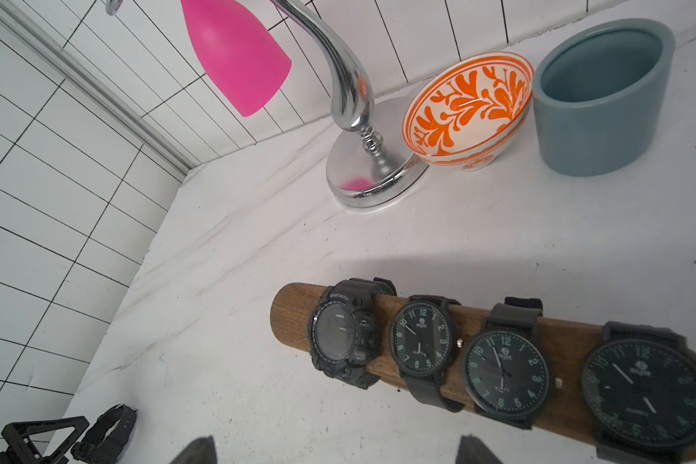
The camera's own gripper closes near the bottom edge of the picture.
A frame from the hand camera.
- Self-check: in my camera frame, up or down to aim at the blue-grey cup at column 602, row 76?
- Up.
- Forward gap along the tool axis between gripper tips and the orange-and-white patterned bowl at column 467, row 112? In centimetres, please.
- 30.9 cm.
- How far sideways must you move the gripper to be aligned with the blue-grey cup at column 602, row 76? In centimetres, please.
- Right 20.1 cm.
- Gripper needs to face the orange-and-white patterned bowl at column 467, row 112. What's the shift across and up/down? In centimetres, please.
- Right 13.7 cm, up 7.6 cm.
